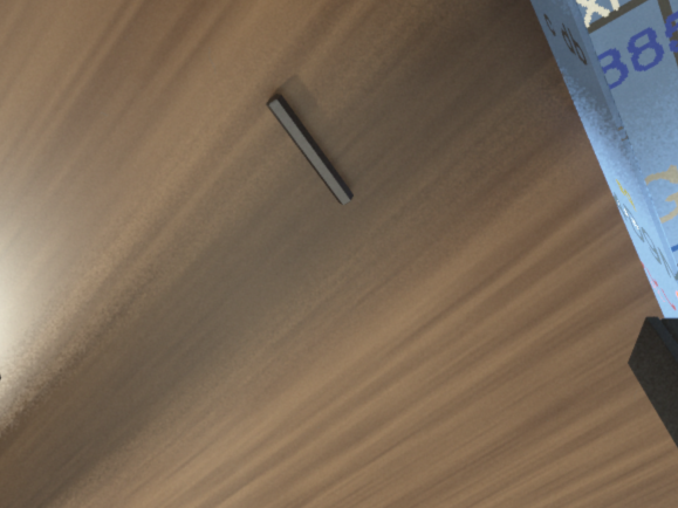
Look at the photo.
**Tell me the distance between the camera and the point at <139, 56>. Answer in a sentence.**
The point at <139, 56> appears at a camera distance of 13.3 cm.

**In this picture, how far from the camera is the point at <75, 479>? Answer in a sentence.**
From the look of it, the point at <75, 479> is 22.3 cm from the camera.

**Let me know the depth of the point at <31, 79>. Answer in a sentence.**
The estimated depth of the point at <31, 79> from the camera is 13.4 cm.

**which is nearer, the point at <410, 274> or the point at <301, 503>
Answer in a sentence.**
Measured from the camera, the closer of the point at <410, 274> and the point at <301, 503> is the point at <410, 274>.

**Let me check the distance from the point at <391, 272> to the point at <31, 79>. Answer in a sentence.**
Between the point at <391, 272> and the point at <31, 79>, the distance is 10.2 cm.

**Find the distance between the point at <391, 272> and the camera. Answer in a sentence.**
The distance between the lens and the point at <391, 272> is 17.4 cm.

